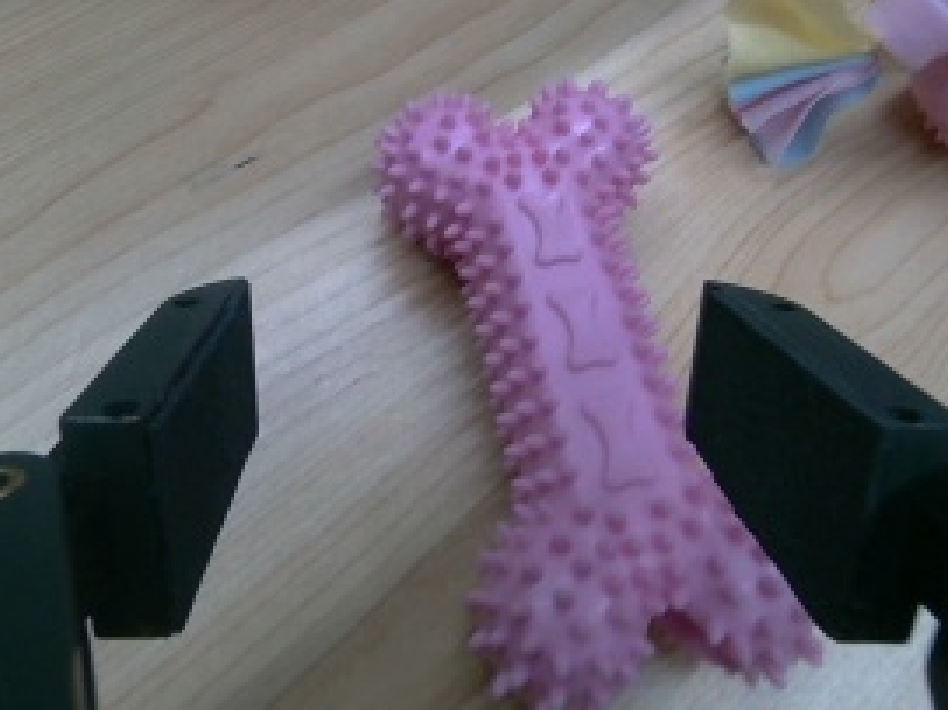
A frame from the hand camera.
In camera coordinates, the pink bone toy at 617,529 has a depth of 11.7 cm.
